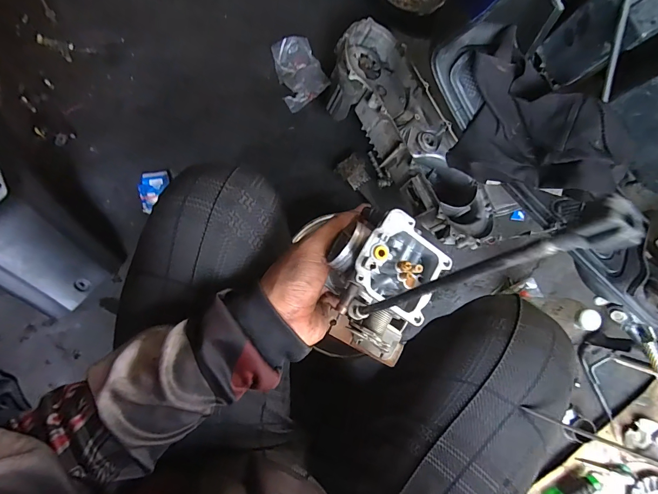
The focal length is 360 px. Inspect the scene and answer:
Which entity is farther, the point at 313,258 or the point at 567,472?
the point at 567,472

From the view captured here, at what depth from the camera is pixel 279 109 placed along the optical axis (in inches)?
30.16

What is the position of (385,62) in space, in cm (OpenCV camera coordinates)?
(12.3, -39.6, 77.3)

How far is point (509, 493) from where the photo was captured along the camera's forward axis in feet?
1.10

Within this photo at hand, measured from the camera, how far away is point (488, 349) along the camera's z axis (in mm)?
332

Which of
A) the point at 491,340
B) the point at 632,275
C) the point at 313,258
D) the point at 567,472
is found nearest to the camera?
the point at 313,258

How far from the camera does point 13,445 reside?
0.848 feet

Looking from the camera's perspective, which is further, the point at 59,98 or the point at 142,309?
the point at 59,98

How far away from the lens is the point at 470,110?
19.79 inches

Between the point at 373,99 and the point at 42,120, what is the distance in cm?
64.8

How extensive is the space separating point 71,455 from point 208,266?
0.18 m

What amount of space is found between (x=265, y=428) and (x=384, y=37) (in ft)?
2.47

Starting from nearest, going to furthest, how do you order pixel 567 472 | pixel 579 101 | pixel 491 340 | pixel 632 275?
1. pixel 491 340
2. pixel 579 101
3. pixel 632 275
4. pixel 567 472

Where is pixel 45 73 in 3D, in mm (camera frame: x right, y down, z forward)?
(-573, -352, 726)

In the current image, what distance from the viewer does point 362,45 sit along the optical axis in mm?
765

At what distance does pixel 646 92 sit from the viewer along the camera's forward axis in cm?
41.7

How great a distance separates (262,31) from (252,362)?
2.499ft

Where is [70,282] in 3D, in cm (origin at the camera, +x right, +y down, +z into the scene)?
(-46.3, 6.3, 64.2)

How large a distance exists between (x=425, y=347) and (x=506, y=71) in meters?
0.38

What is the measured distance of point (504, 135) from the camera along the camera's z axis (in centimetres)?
51.5

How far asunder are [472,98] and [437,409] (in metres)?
0.41

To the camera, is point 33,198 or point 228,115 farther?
point 228,115

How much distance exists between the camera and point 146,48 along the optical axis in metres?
0.75
